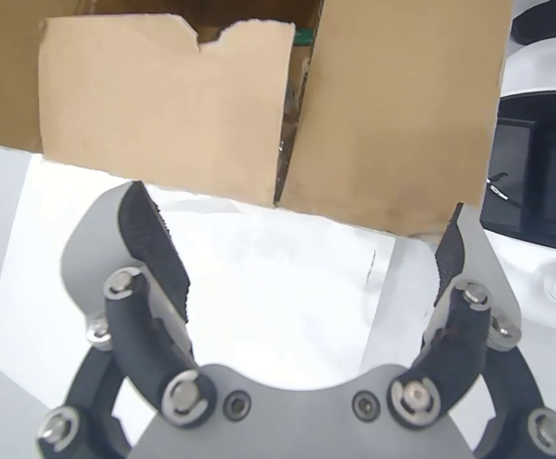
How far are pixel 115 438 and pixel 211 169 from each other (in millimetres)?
167

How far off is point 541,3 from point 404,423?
129.4 cm

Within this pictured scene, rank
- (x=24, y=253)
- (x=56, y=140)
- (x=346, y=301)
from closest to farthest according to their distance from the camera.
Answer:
1. (x=56, y=140)
2. (x=346, y=301)
3. (x=24, y=253)

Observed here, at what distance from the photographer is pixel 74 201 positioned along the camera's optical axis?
483mm

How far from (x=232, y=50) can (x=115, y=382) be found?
0.634 ft

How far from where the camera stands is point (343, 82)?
18.3 cm

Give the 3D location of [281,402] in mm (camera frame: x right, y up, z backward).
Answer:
(1, -34, -64)

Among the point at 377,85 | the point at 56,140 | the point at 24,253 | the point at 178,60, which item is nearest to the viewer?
the point at 377,85

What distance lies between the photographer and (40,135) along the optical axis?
0.28 meters

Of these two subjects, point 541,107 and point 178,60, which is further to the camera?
point 541,107

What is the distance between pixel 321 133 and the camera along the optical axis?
0.625 feet

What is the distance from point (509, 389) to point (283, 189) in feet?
0.52

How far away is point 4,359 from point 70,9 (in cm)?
56.8

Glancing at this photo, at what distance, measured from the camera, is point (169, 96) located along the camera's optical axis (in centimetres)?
22.1

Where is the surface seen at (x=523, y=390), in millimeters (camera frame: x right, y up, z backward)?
(63, -42, -75)

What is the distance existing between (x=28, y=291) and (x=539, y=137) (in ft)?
3.34

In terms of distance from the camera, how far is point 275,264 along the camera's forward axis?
38.4 centimetres

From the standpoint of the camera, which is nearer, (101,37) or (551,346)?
(101,37)

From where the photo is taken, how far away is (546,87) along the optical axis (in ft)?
1.63

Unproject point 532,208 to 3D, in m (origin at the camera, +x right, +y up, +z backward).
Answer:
(0.539, 0.040, -0.582)

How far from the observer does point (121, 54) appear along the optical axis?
0.23 meters

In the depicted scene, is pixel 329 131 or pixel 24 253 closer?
pixel 329 131

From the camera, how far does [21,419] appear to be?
1.20 metres
